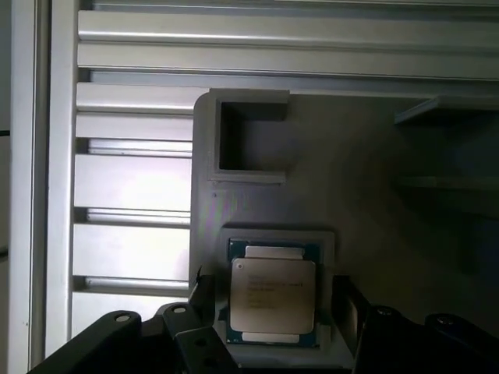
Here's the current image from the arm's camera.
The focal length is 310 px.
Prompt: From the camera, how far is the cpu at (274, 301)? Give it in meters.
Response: Approximately 0.152 m.

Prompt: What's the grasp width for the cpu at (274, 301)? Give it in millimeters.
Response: Approximately 42 mm.

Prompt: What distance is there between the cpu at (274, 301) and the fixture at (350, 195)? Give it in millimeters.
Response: Approximately 67 mm.

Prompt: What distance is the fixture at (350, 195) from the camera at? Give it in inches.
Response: Approximately 6.4 in.

